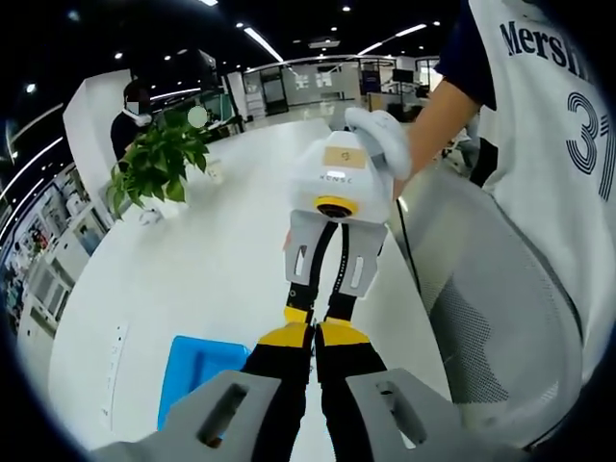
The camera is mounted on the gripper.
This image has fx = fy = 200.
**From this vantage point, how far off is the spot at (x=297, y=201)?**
The camera is 13.0 cm from the spot at (x=297, y=201).

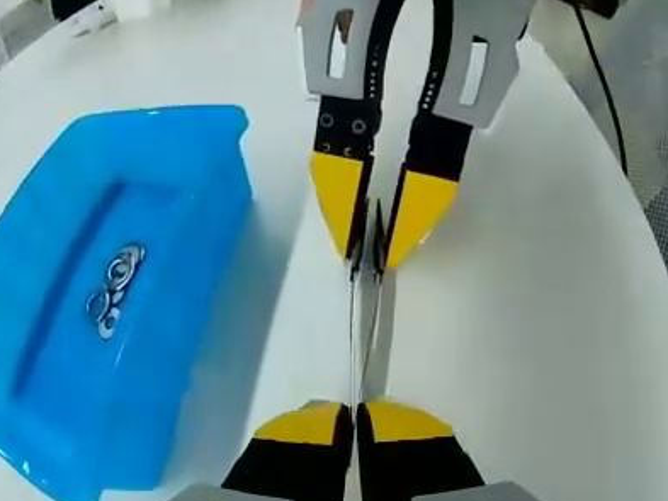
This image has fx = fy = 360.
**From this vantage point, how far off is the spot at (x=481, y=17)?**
The camera is 9.6 cm from the spot at (x=481, y=17).

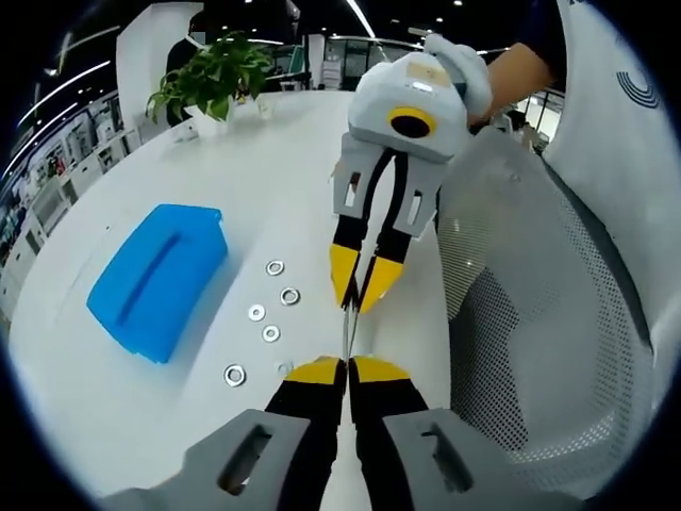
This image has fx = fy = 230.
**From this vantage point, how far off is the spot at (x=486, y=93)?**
The camera is 8.6 cm from the spot at (x=486, y=93).

